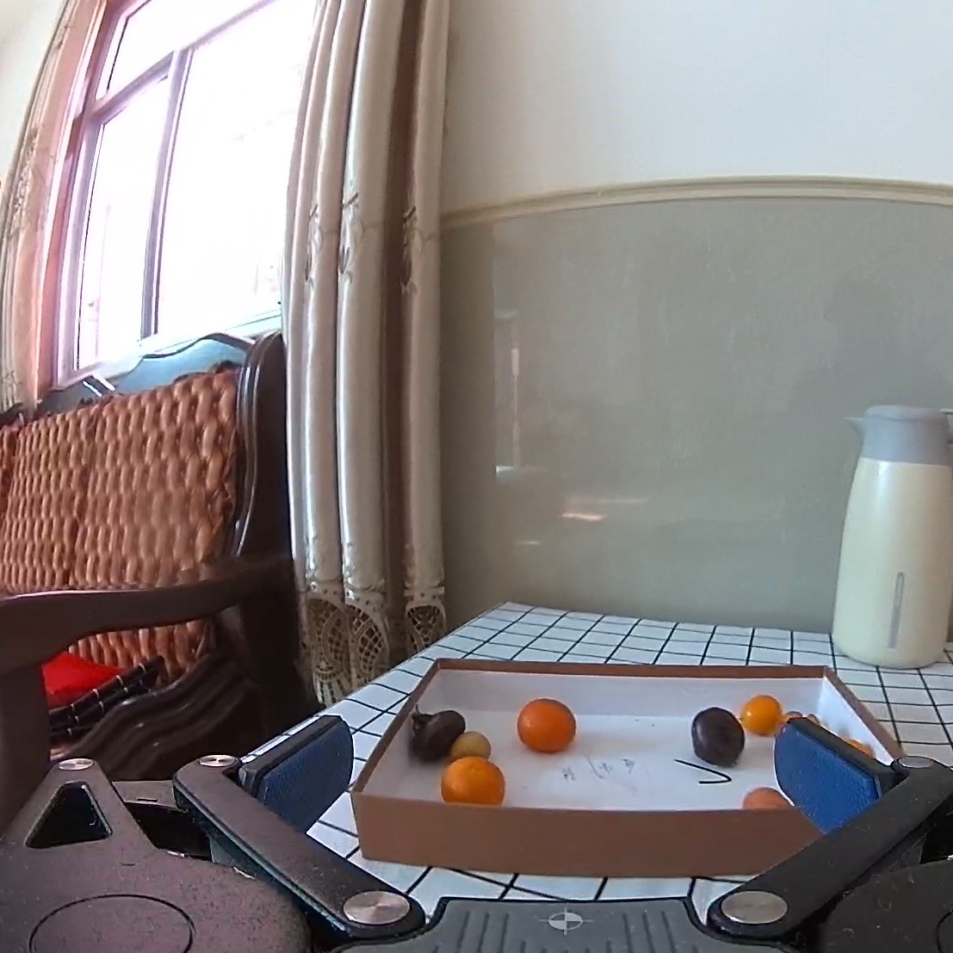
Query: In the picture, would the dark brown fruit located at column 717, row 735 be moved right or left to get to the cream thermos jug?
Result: right
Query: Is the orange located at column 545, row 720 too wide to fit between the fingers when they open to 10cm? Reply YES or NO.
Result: NO
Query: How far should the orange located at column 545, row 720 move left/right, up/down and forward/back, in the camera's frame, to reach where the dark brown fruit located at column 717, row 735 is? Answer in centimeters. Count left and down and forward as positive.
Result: (-12.2, 0.8, -2.3)
